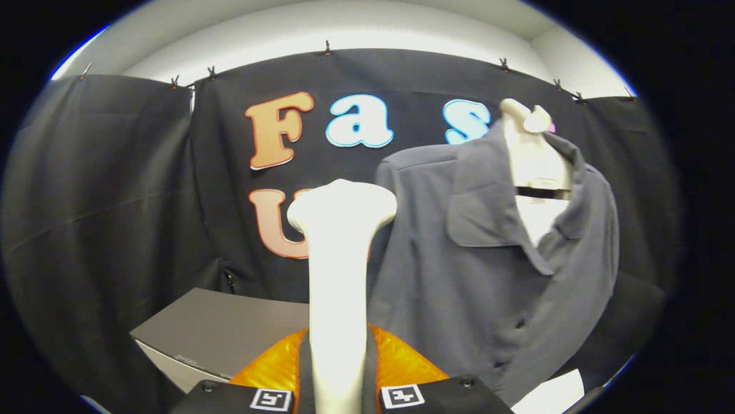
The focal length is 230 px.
Does the spot at pixel (350, 160) appear closer to the camera than the spot at pixel (378, 276) in this picture? (Y/N) -> N.
Tell me whether the spot at pixel (286, 288) is closer to the camera than the spot at pixel (152, 274). (Y/N) -> N.
How far back from the lens is the spot at pixel (265, 79)? No need to be exact. -> ~847 mm.
please estimate depth for the spot at pixel (279, 249)
No need to be exact. -> ~975 mm.
What's the depth of the spot at pixel (285, 132) in this frame? No need to be exact. -> ~886 mm.
How distant is the spot at pixel (279, 249) from the spot at pixel (152, 274)? No need to be exact. -> ~590 mm.
